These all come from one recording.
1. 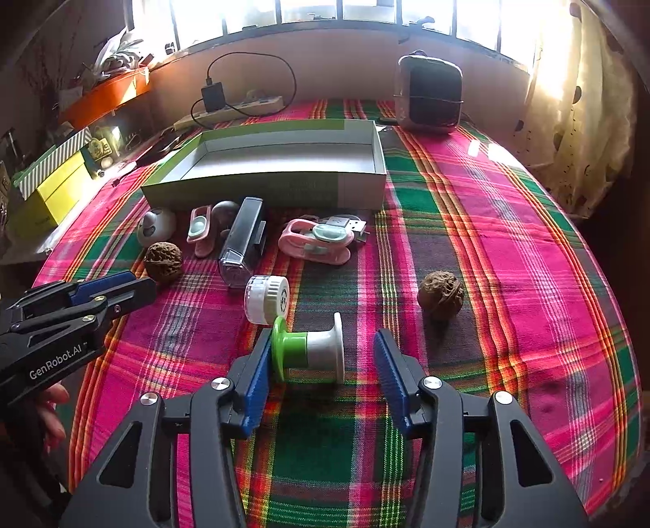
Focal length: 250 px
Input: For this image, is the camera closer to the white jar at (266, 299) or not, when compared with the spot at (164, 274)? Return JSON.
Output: {"result": true}
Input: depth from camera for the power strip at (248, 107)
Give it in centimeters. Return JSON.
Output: {"result_cm": 42.0}
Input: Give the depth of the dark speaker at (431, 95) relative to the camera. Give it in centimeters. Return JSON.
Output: {"result_cm": 28.3}
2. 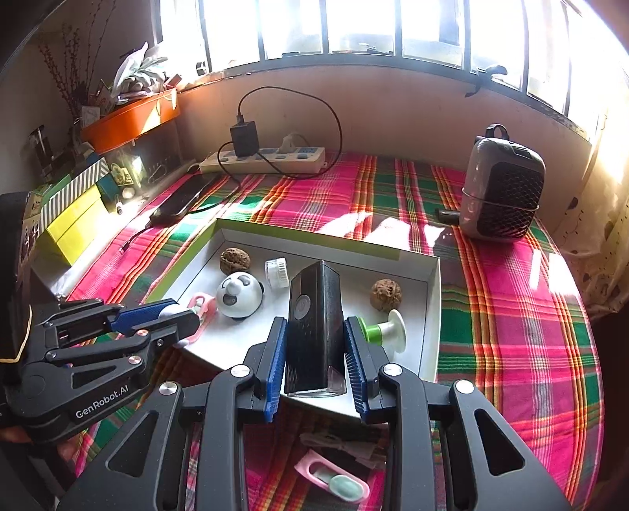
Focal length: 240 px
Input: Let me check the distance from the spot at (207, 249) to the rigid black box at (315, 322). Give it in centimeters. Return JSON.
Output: {"result_cm": 19.8}
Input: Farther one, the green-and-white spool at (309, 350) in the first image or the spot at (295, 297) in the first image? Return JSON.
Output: {"result": "spot at (295, 297) in the first image"}
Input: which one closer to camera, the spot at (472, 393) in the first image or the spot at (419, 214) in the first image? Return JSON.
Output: {"result": "spot at (472, 393) in the first image"}
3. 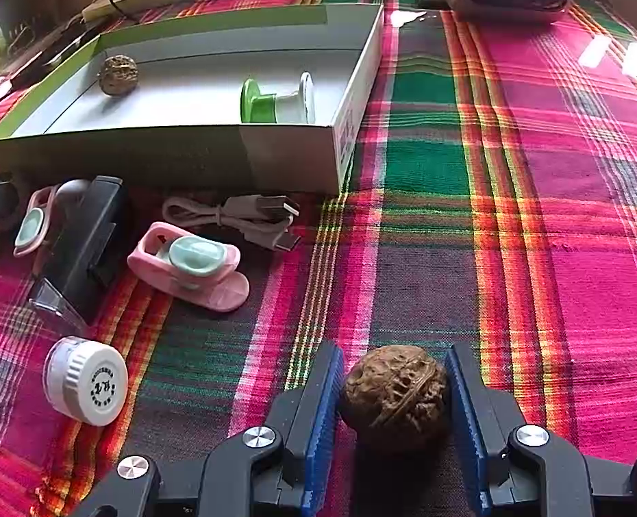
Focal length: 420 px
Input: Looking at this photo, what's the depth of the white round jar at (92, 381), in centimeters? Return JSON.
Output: {"result_cm": 11.4}
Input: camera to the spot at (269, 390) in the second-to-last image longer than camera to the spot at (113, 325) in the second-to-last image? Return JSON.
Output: {"result": false}
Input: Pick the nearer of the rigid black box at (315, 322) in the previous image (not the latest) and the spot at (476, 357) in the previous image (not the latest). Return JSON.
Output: {"result": "rigid black box at (315, 322) in the previous image (not the latest)"}
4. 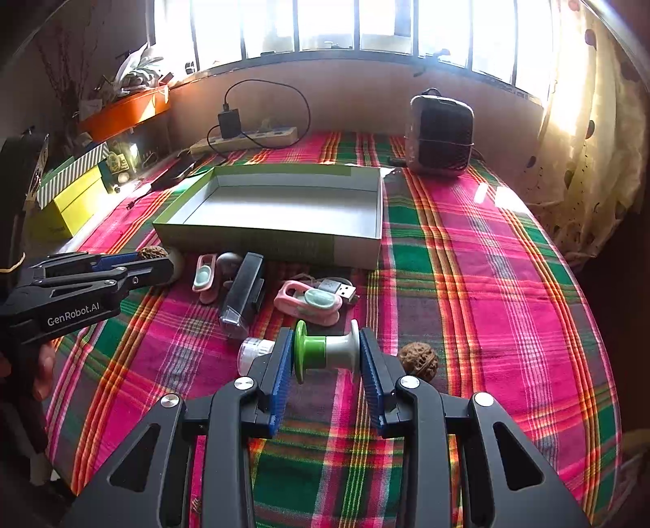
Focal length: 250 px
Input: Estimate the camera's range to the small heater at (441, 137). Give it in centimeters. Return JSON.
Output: {"result_cm": 30.7}
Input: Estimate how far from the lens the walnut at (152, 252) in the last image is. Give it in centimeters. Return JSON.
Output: {"result_cm": 16.0}
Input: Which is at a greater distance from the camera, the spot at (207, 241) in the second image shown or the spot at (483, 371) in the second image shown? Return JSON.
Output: {"result": "spot at (207, 241) in the second image shown"}
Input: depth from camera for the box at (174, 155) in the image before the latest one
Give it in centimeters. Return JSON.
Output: {"result_cm": 17.6}
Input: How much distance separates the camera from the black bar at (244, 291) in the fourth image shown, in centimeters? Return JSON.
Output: {"result_cm": 17.3}
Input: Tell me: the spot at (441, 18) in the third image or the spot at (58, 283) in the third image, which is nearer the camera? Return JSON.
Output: {"result": "spot at (58, 283) in the third image"}
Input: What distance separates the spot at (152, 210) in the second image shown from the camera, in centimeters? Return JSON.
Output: {"result_cm": 37.0}
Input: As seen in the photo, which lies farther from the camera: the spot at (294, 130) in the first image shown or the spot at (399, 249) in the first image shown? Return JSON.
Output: {"result": "spot at (294, 130) in the first image shown"}
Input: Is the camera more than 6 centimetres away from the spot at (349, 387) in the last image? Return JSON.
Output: {"result": true}
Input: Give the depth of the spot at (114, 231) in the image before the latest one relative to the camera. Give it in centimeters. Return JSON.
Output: {"result_cm": 15.8}
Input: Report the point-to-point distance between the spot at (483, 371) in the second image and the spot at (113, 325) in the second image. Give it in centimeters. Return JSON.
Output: {"result_cm": 28.5}
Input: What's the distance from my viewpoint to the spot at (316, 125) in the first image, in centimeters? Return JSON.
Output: {"result_cm": 27.6}
